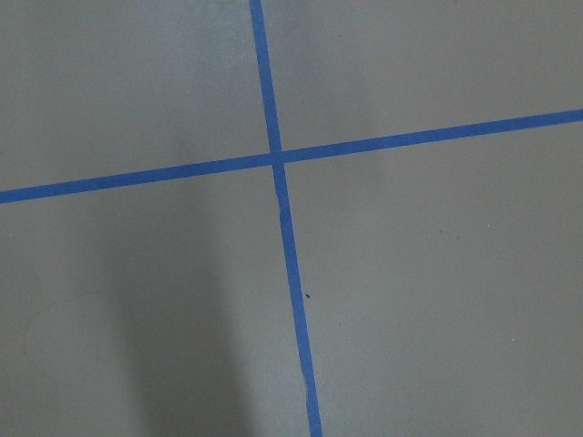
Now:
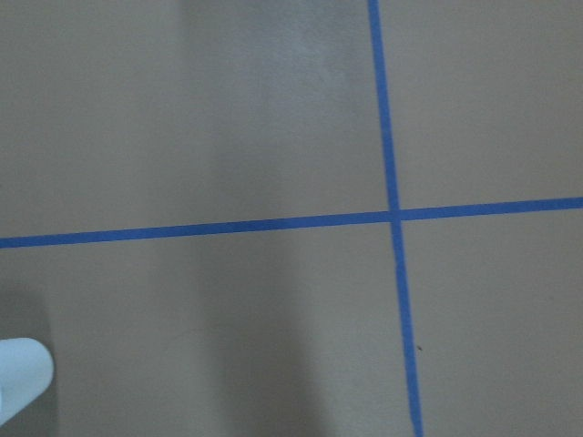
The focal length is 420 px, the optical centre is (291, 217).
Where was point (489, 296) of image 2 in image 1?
[377, 238]
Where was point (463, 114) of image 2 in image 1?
[345, 46]
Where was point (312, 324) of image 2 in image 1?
[194, 279]
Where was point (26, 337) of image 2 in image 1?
out of view
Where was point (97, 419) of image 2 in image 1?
out of view
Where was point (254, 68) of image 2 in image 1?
out of view
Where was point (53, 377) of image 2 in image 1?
out of view
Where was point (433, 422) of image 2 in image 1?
[325, 372]
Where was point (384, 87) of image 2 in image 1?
[260, 18]
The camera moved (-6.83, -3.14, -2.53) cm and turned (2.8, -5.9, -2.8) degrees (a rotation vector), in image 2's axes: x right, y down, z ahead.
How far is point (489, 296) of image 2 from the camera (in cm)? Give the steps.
Same point in image 1: (377, 238)
Lens distortion: small
Corrected for the turn = (377, 238) rotated by (-2.8, 5.9, 2.8) degrees = (422, 265)
Disparity in x = 422 - 489 = -67 px
Pixels from centre = 422 - 291 = 131 px
Depth = (focal length × move right - pixels from centre × move ahead) / disparity = (420 × (-6.83) - 131 × (-2.53)) / (-67) = (-2868.6 - (-331.43)) / (-67) = -2537.17 / (-67) = 37.9 cm
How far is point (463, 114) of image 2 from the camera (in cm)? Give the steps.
Same point in image 1: (345, 46)
Lens distortion: small
Corrected for the turn = (345, 46) rotated by (-2.8, 5.9, 2.8) degrees = (396, 70)
Disparity in x = 396 - 463 = -67 px
Pixels from centre = 396 - 291 = 105 px
Depth = (focal length × move right - pixels from centre × move ahead) / disparity = (420 × (-6.83) - 105 × (-2.53)) / (-67) = (-2868.6 - (-265.65)) / (-67) = -2602.95 / (-67) = 38.8 cm
